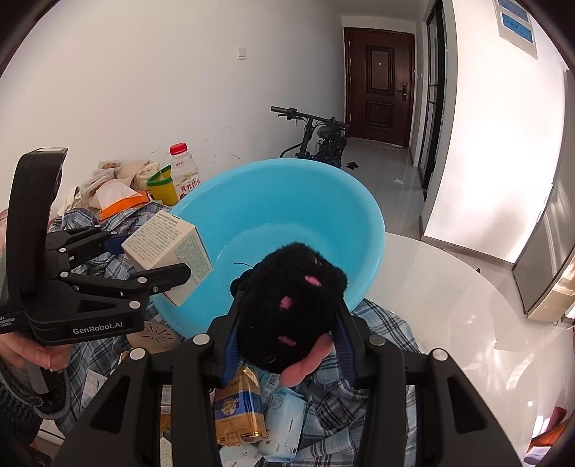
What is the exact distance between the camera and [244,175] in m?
0.362

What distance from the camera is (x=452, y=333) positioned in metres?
0.252

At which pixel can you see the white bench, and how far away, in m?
[449,323], 0.266 m

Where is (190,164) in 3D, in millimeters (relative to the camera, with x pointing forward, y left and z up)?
(428, 210, 166)

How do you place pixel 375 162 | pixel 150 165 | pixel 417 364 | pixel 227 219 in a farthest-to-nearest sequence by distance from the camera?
pixel 375 162 → pixel 150 165 → pixel 227 219 → pixel 417 364

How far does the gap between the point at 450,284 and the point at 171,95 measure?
1.129 meters

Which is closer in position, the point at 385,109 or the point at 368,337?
the point at 368,337

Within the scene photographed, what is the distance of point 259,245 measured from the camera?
37.2 centimetres

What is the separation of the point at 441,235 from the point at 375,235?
5.207 ft

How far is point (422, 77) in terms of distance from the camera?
76.32 inches

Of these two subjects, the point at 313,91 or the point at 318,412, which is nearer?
the point at 318,412

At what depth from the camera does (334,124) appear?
1.264 m

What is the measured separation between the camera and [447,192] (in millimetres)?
1183

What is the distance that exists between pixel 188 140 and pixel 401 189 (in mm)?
2163

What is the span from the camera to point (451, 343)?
24.0 centimetres

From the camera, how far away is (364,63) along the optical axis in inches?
104.55

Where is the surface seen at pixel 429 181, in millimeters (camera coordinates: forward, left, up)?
(2131, -1650, 695)

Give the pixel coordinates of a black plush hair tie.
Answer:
(291, 305)

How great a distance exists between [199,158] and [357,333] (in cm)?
111.9
